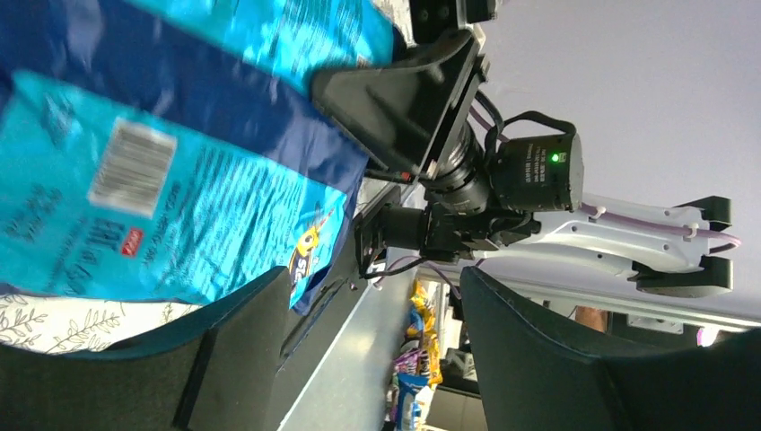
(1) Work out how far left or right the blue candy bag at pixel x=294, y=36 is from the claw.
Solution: left by 38 mm
